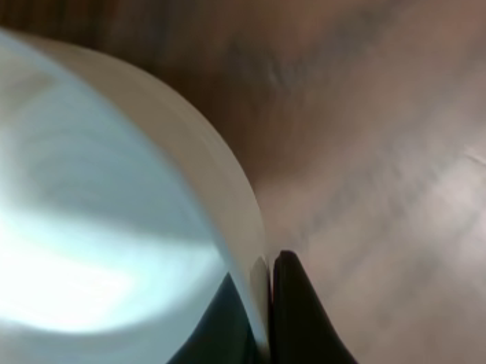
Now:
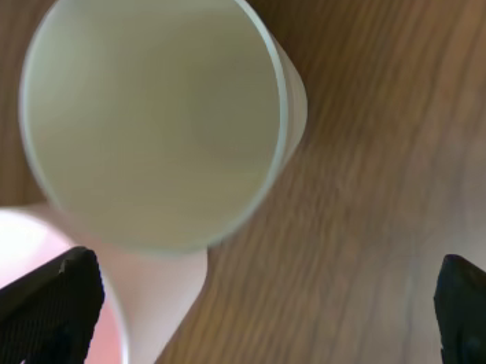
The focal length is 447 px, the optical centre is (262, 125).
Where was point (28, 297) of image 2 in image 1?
on the gripper
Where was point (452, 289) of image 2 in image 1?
on the gripper
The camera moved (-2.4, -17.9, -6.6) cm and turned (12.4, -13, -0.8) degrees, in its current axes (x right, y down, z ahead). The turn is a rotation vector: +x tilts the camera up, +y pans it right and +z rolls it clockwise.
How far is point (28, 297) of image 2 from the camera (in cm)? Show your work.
Match in image 1: it moves with the camera, so can't triangulate
Depth ≈ 7.5 cm
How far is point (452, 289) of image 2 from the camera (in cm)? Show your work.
Match in image 1: it moves with the camera, so can't triangulate
Depth ≈ 8.6 cm
